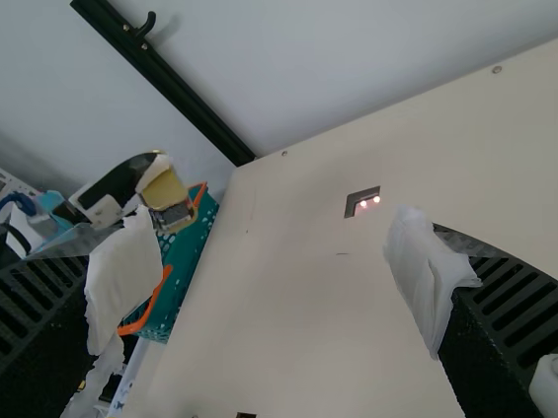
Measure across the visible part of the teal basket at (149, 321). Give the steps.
Actual size: about 36.8 cm
Edges: (142, 337), (202, 183)
Apparent size = sqrt((202 - 142)^2 + (337 - 183)^2) = 165 px
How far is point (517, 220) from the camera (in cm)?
45.9
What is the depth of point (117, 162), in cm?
113.5
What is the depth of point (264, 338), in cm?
59.8
